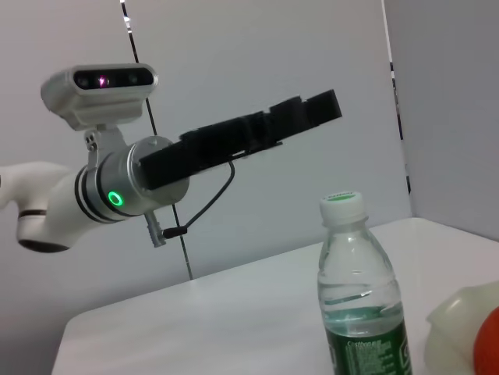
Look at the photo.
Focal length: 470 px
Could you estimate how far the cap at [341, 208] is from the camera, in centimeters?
Roughly 32.9 cm
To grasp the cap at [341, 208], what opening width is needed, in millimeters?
Roughly 30 mm
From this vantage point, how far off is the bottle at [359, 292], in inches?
Roughly 13.2 in
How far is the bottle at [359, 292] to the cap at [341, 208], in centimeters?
Roughly 6.1 cm
